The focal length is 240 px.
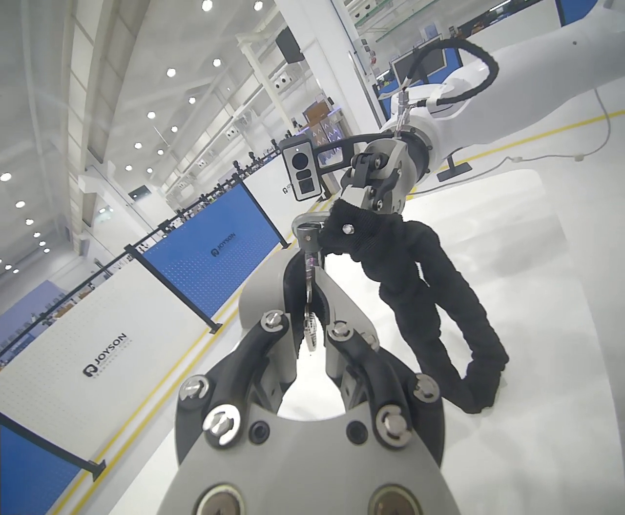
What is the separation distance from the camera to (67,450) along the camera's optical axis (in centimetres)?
159.3

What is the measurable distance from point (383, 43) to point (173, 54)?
3.856m

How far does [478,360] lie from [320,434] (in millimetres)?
218

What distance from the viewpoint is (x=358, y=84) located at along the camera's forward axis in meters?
3.591

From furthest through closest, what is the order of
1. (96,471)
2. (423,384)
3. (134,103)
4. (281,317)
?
(134,103)
(96,471)
(281,317)
(423,384)

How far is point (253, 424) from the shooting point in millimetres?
62

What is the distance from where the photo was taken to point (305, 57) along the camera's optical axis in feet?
11.691

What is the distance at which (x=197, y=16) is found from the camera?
3.702 m

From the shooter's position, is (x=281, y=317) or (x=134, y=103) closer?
(x=281, y=317)

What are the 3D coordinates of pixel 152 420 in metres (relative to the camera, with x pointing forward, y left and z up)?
(1.830, 1.284, -1.264)

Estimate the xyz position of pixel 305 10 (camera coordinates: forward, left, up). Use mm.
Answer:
(3133, 32, 3710)

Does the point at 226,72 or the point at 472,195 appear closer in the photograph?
the point at 472,195

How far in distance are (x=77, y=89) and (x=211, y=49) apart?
8.449 feet

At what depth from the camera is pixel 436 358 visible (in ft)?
0.599

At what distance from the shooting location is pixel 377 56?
3.850 metres

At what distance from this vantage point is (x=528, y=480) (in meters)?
0.158

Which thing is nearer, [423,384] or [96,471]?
[423,384]

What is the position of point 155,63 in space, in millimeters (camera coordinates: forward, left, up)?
(4060, 2853, 3818)

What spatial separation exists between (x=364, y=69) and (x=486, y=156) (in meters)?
2.661

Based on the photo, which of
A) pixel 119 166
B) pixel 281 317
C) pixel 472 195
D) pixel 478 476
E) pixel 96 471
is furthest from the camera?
pixel 119 166

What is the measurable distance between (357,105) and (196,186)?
464.2 cm

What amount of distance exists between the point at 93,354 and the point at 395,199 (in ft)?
8.216

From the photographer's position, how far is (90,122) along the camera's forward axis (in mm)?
4052
